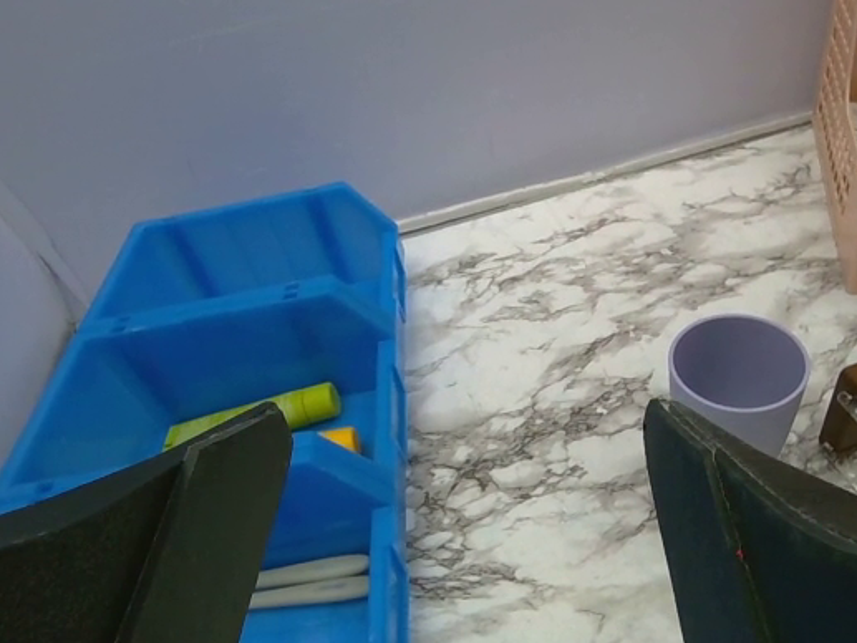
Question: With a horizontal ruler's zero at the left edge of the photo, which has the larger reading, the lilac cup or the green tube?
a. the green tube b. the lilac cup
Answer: b

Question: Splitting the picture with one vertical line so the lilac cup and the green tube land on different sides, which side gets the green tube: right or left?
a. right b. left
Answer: b

